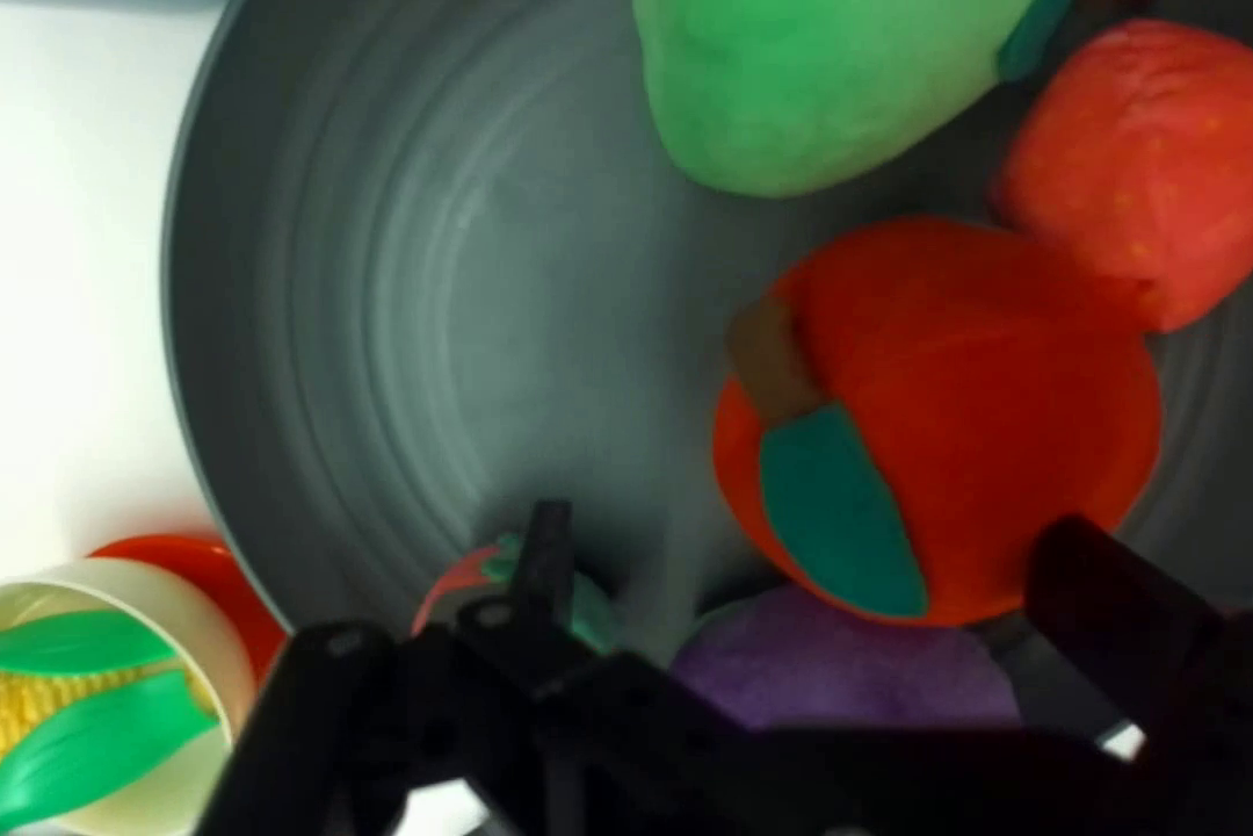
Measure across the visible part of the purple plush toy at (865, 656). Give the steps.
Physical size ≈ 7.2 cm
Edges: (675, 657), (990, 656)
Size in the image = √((990 - 675)² + (657 - 656)²) = 315 px
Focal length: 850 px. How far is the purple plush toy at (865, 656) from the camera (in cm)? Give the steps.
Depth = focal length · physical size / size in the image = 850 · 7.2 / 315 = 19.4 cm
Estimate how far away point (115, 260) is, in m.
0.22
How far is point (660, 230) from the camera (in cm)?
20.0
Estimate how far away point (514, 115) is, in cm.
19.2
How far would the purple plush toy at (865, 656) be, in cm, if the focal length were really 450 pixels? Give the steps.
Depth = focal length · physical size / size in the image = 450 · 7.2 / 315 = 10.3 cm
